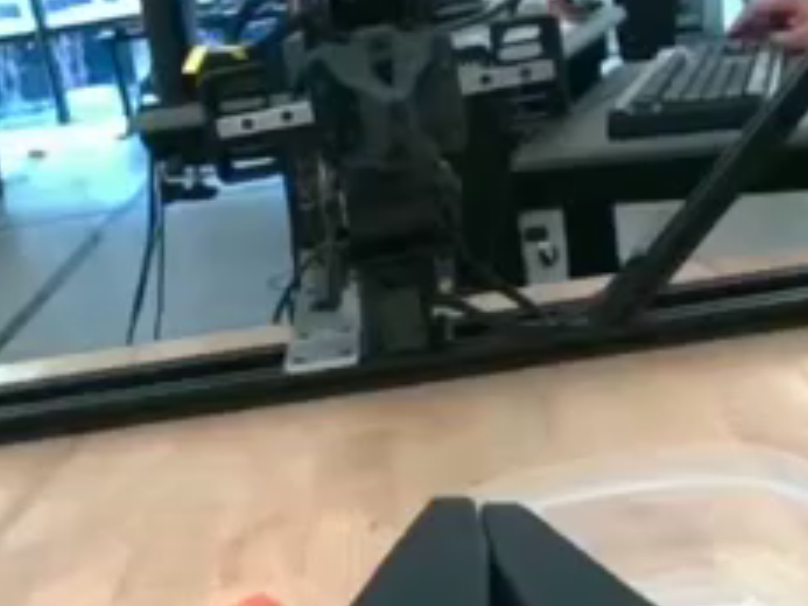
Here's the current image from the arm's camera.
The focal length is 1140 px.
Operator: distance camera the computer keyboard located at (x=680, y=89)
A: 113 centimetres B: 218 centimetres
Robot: A: 113 centimetres
